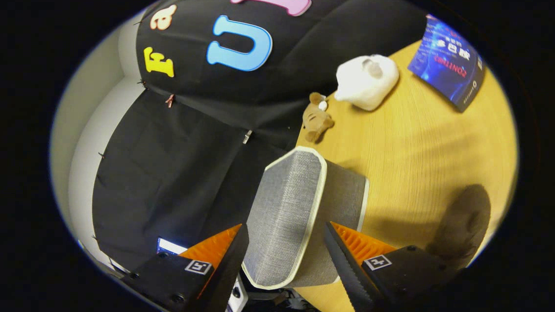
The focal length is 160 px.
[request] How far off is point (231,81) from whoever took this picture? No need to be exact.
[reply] 769 mm.
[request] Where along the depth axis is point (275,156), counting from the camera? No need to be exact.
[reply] 1081 mm.
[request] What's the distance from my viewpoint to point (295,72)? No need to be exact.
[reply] 621 mm.
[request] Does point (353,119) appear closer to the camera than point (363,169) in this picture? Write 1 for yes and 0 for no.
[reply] 0
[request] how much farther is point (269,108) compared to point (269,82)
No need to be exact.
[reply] 225 mm.
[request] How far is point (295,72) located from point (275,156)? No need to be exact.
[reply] 635 mm.
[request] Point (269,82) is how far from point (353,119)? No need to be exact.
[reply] 497 mm.
